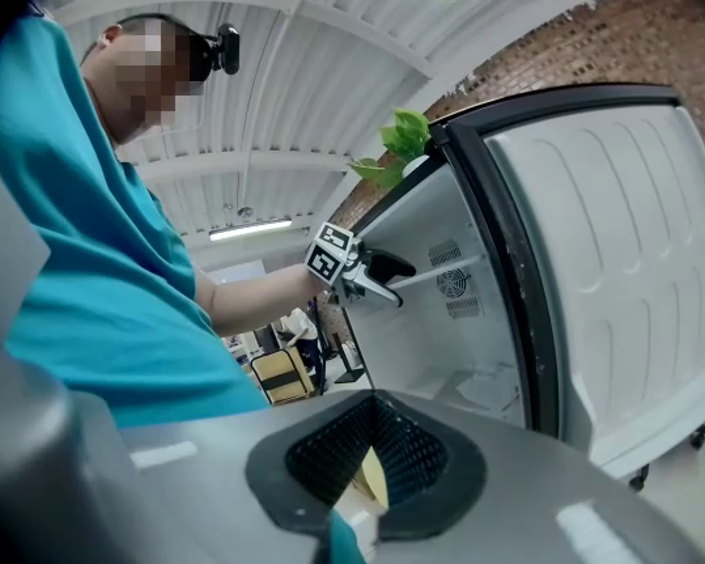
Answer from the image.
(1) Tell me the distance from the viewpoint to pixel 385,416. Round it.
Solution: 8cm
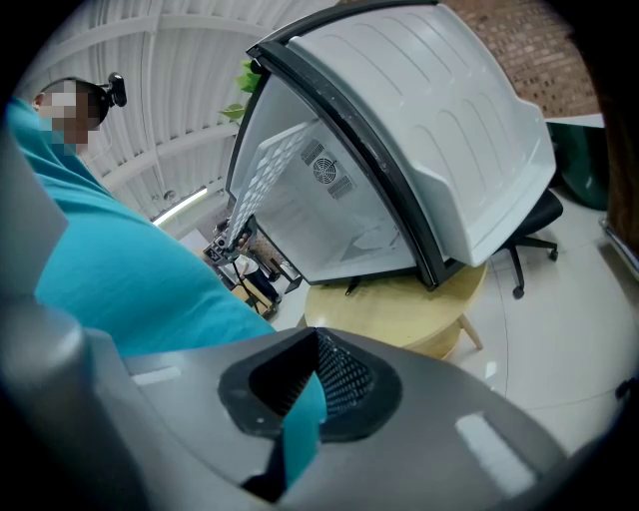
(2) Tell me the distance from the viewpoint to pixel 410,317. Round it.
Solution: 22cm
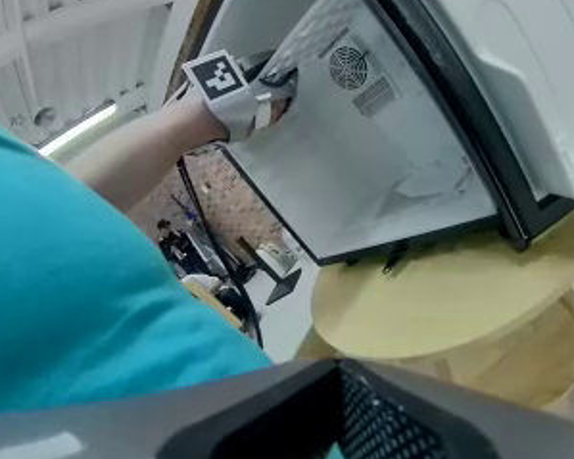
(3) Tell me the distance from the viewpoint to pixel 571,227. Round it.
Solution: 22cm
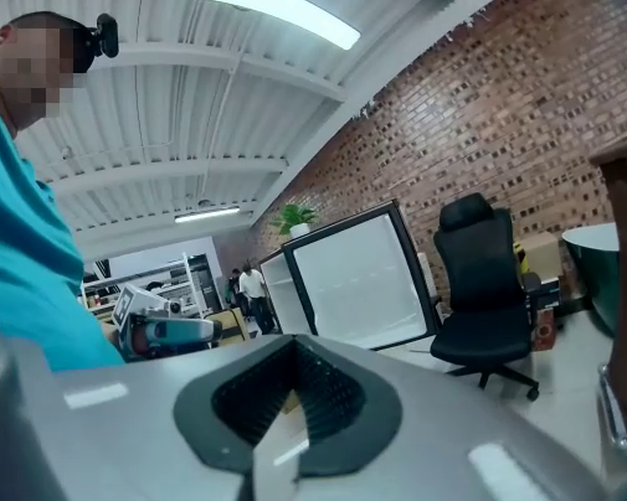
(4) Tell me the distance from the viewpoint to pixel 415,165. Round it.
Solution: 149cm
